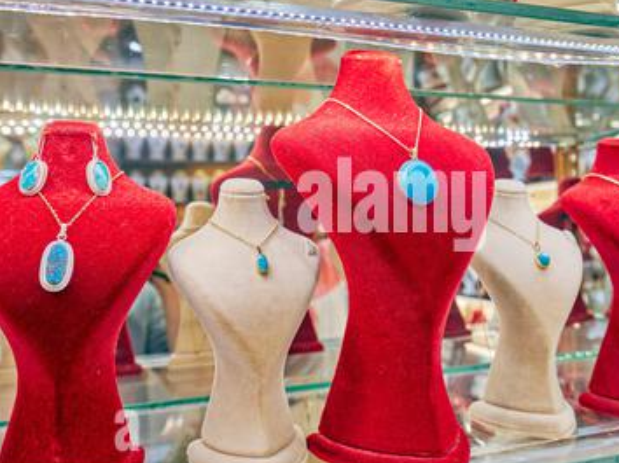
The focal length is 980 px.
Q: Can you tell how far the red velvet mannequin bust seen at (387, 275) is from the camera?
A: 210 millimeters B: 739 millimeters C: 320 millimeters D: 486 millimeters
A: B
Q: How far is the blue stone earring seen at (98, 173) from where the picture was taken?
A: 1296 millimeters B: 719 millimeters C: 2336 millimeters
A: B
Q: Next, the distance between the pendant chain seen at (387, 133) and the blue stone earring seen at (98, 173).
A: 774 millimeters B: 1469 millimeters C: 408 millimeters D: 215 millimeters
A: D
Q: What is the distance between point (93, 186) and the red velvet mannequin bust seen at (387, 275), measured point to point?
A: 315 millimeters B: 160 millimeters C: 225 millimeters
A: C
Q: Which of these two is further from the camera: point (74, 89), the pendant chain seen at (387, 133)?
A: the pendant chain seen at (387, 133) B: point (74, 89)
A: B
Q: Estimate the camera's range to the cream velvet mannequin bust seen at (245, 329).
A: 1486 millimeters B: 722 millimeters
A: B
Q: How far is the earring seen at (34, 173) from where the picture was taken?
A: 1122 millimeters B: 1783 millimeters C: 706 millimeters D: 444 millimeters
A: C
